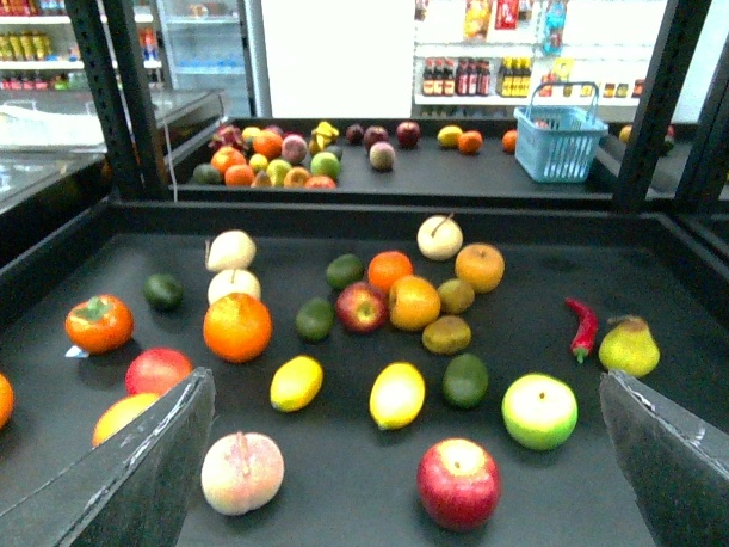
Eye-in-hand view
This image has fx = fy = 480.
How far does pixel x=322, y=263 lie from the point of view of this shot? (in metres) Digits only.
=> 0.951
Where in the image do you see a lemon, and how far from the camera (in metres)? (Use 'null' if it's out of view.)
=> x=399, y=395, 0.569m
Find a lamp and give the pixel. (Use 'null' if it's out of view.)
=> null
